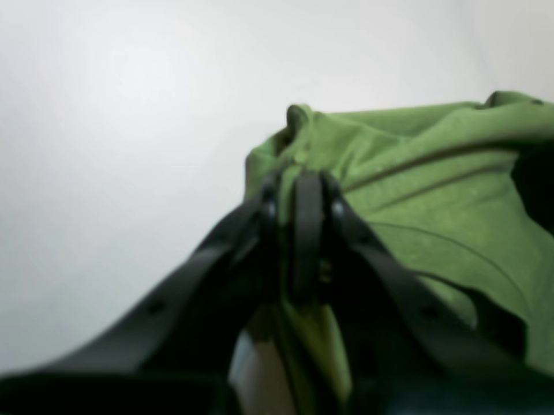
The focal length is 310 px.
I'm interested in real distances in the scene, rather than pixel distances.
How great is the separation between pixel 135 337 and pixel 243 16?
129 mm

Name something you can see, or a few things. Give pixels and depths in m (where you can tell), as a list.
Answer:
- olive-green t-shirt (437, 189)
- white table (62, 144): 0.101 m

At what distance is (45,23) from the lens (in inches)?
4.00

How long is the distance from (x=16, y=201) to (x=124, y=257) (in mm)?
34

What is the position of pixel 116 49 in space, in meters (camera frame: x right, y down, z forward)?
(-0.055, -0.054, 0.110)

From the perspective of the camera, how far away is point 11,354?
9.3 centimetres

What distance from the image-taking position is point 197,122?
0.396 ft

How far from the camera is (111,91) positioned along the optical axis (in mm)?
109

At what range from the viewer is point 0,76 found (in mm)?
95

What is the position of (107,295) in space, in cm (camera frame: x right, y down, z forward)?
(-5.5, 2.9, 10.4)

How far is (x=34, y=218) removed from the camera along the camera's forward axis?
9.7 cm

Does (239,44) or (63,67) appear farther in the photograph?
(239,44)

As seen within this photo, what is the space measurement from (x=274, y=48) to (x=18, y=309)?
5.18 inches

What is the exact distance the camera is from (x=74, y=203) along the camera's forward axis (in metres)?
0.102

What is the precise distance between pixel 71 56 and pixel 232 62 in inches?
2.18

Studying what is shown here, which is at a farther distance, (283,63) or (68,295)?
(283,63)

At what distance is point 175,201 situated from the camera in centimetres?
11.5
